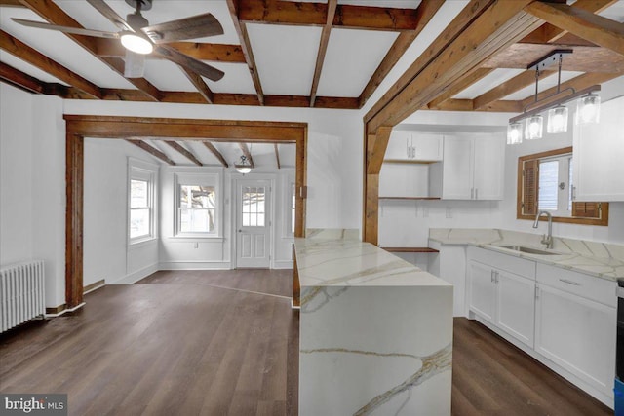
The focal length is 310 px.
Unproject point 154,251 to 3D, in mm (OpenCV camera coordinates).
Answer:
(-3434, 957, 6719)

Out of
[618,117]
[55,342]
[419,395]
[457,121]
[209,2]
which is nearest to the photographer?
[419,395]

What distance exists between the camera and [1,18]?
220 cm

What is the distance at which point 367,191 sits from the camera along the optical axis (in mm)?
3518

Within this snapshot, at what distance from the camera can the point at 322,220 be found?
3.73 meters

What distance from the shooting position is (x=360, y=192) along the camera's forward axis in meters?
3.71

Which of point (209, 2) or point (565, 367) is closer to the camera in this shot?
point (209, 2)

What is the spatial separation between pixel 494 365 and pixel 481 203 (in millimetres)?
2049

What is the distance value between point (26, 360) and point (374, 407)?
2.91 metres

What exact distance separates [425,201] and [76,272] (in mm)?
4374

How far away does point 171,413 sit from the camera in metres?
1.96

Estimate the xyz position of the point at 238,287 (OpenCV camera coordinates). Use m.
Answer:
(-1.32, 1.43, 5.53)

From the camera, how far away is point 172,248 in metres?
6.91

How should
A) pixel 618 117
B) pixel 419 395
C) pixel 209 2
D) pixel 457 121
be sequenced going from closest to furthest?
pixel 419 395
pixel 209 2
pixel 618 117
pixel 457 121

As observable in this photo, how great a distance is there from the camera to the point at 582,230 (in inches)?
115

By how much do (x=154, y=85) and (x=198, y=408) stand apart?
124 inches

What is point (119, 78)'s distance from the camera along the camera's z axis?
322 centimetres

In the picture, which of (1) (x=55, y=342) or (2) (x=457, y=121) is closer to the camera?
(1) (x=55, y=342)

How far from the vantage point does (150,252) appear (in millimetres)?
6531

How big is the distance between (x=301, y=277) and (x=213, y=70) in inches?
61.9

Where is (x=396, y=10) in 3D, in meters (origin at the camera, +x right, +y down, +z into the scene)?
(0.55, -1.30, 2.02)

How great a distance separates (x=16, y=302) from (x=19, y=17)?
258 centimetres

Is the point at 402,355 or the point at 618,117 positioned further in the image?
the point at 618,117
